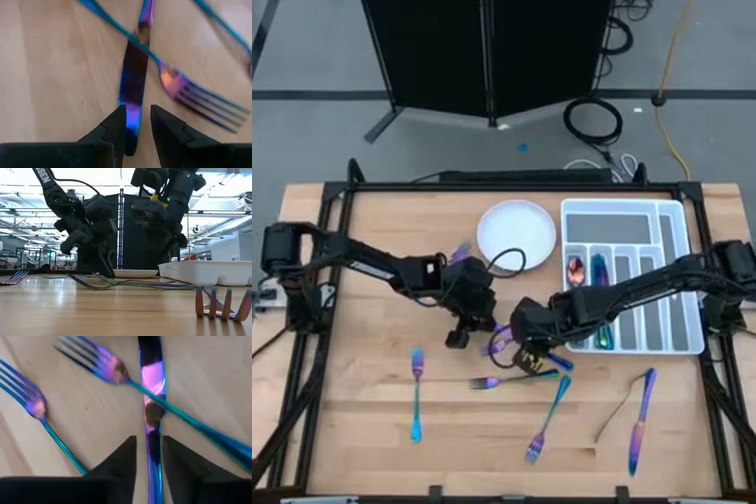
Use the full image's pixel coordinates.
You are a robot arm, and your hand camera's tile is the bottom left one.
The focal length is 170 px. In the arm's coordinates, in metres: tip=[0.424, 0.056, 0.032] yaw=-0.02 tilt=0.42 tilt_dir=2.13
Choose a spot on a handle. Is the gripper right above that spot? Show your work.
Handle: pixel (152, 457)
Spot straight below the gripper: (156, 433)
Offset right in the image: about -0.004 m
Offset up in the image: about -0.020 m
Image right, in the arm's axes = (cos(yaw), sin(yaw)) = (cos(-0.02), sin(-0.02)) = (1.000, -0.020)
Image up, in the arm's axes = (-sin(yaw), cos(yaw)) = (0.020, 1.000)
Move = offset right * image right + offset up * image up = -0.004 * (1.000, -0.020) + (-0.020) * (0.020, 1.000) = (-0.004, -0.020) m
Target = tip + move = (0.424, 0.056) + (-0.004, -0.020) = (0.420, 0.036) m
Distance to move = sqrt((-0.004)^2 + (-0.020)^2) = 0.02040 m
Lined up (within 0.02 m)? 0.02040 >= 0.02, so no
